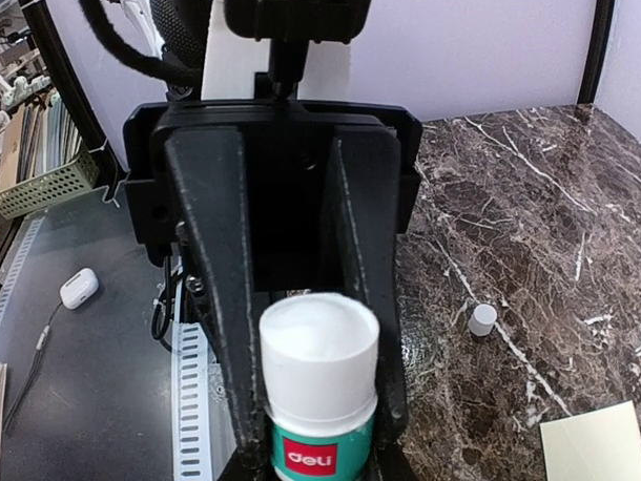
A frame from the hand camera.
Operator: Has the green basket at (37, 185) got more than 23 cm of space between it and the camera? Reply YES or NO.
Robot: YES
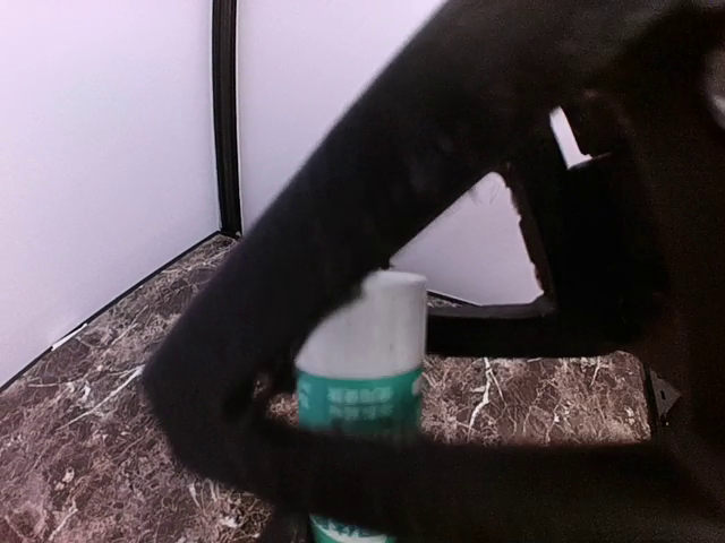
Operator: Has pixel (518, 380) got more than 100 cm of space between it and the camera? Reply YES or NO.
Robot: NO
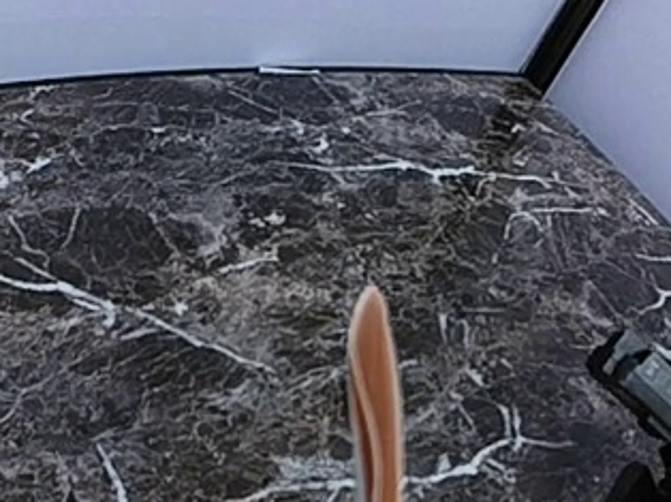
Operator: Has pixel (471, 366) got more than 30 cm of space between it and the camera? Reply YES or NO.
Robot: YES
